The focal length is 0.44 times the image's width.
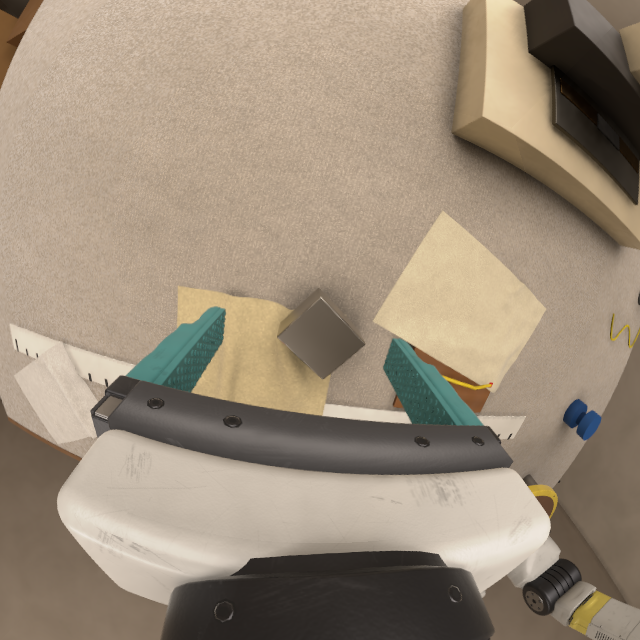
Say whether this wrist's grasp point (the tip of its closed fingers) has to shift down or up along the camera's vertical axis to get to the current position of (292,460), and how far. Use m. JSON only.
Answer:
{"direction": "down", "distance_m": 0.017}

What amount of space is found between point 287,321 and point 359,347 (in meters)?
0.091

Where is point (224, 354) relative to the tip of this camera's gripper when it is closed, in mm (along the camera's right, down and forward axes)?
(-122, 34, 186)

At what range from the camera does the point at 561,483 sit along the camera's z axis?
5.225 feet

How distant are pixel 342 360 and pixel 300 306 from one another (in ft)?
0.274

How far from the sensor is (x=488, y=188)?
0.326m

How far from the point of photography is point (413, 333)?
0.380 meters

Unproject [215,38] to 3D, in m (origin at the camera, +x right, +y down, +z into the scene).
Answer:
(-0.145, -0.389, 0.235)

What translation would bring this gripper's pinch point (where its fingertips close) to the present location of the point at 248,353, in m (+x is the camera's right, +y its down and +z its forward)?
(-0.090, 0.033, 0.197)

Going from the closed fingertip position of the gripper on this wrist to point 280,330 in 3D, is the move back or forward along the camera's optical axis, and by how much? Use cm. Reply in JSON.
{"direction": "forward", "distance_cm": 14.7}

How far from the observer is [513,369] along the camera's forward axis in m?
0.424

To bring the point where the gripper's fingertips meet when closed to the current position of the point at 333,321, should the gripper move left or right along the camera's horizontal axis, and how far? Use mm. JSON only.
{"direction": "right", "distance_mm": 23}

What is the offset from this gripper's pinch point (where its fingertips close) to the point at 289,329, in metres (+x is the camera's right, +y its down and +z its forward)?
(-0.027, -0.003, 0.136)

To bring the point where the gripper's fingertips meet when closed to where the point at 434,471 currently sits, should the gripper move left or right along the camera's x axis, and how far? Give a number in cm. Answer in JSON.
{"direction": "right", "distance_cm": 3.7}

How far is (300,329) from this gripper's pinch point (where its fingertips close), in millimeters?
137

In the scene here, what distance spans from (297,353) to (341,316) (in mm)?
67

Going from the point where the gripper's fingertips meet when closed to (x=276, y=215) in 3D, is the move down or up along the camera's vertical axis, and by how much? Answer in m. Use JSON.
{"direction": "up", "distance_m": 0.141}

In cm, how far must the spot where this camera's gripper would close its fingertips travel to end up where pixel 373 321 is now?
20.8

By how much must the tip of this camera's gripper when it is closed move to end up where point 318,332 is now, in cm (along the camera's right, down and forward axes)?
(0.6, 0.1, 13.9)

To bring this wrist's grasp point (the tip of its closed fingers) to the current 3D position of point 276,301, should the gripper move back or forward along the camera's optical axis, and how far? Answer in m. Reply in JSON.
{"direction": "forward", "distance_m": 0.177}
